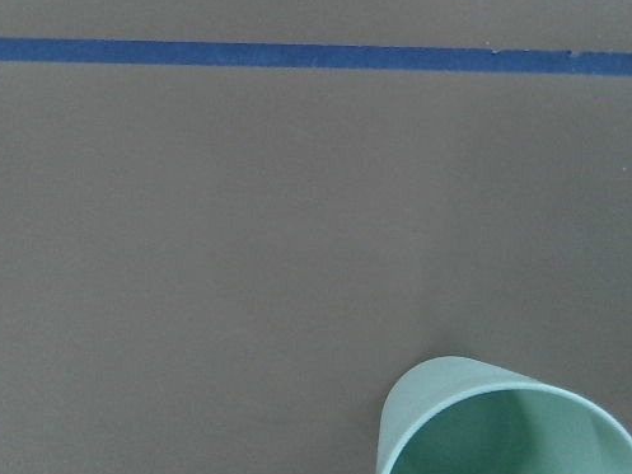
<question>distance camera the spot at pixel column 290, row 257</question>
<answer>Along the camera's viewing axis, the spot at pixel column 290, row 257 is 24.8 cm out.</answer>
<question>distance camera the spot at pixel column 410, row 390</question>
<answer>Along the camera's viewing axis, the spot at pixel column 410, row 390 is 22.0 cm out.</answer>
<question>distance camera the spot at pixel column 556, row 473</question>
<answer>Along the camera's viewing axis, the spot at pixel column 556, row 473 is 22.4 cm out.</answer>
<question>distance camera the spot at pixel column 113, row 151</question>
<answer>Along the camera's viewing axis, the spot at pixel column 113, row 151 is 24.8 cm out.</answer>
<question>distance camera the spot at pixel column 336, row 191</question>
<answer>Along the camera's viewing axis, the spot at pixel column 336, row 191 is 24.7 cm out.</answer>
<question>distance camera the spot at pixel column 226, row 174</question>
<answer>Along the camera's viewing axis, the spot at pixel column 226, row 174 is 24.8 cm out.</answer>
